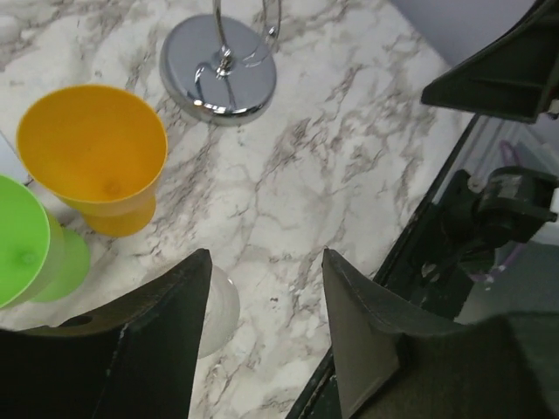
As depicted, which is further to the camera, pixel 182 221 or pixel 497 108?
pixel 182 221

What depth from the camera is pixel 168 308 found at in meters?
0.09

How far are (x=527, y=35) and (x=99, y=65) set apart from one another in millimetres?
411

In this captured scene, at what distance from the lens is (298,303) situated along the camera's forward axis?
41.7 centimetres

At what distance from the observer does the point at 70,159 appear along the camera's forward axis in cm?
26.7

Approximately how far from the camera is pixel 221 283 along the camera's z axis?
1.274 ft

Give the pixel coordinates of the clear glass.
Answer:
[220, 310]

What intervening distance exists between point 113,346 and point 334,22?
581mm

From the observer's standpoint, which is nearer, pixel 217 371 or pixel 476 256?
pixel 217 371

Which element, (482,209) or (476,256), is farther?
(476,256)

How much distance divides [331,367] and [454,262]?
0.24 metres

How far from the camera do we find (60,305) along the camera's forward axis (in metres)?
0.33

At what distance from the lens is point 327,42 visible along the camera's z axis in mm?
518

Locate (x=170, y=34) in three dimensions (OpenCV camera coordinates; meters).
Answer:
(-0.134, -0.215, 0.407)

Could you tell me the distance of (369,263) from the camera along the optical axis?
46.5cm

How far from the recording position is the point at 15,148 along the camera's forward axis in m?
0.34

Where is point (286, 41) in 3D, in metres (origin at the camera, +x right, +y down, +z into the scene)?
(0.007, -0.249, 0.491)

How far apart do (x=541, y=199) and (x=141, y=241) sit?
0.45 metres
